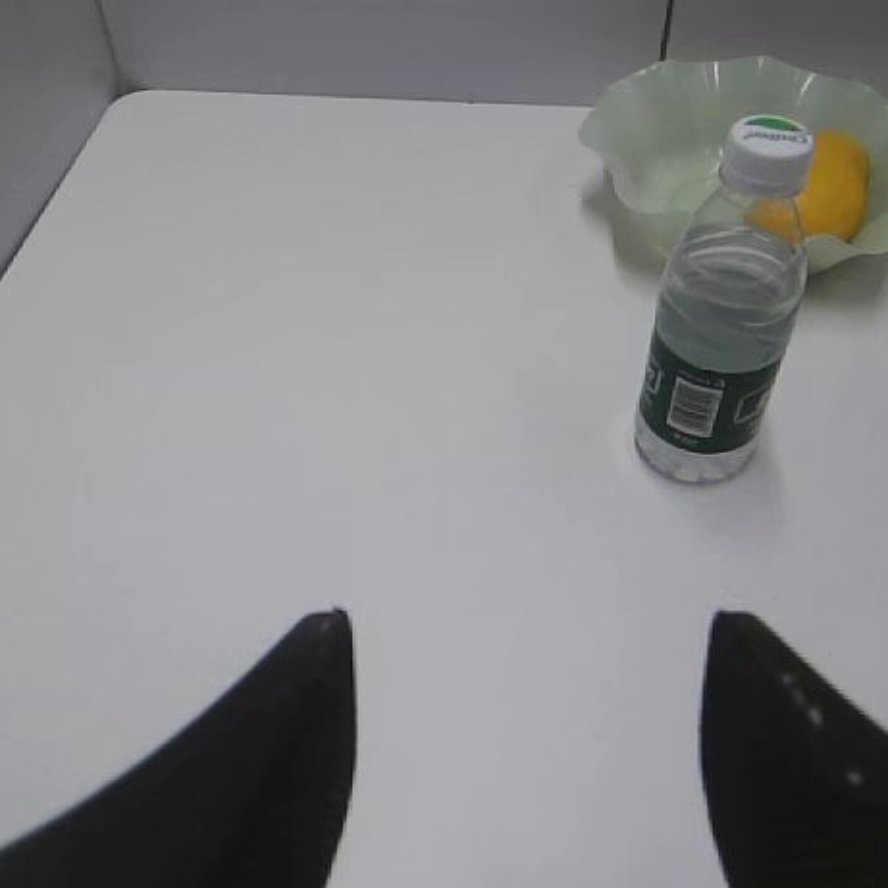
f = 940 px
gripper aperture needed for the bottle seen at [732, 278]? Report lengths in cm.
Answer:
Around 6 centimetres, I'd say.
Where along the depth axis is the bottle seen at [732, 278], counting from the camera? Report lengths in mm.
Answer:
Around 376 millimetres.
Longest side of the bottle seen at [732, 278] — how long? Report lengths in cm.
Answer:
Looks like 17 centimetres.
